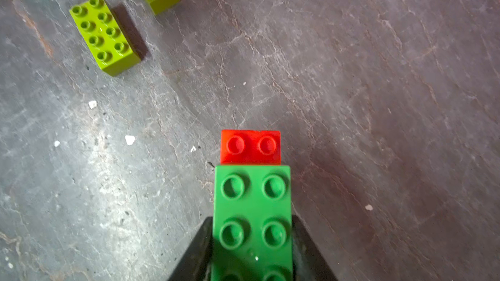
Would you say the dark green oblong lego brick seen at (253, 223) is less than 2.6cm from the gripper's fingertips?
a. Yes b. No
a
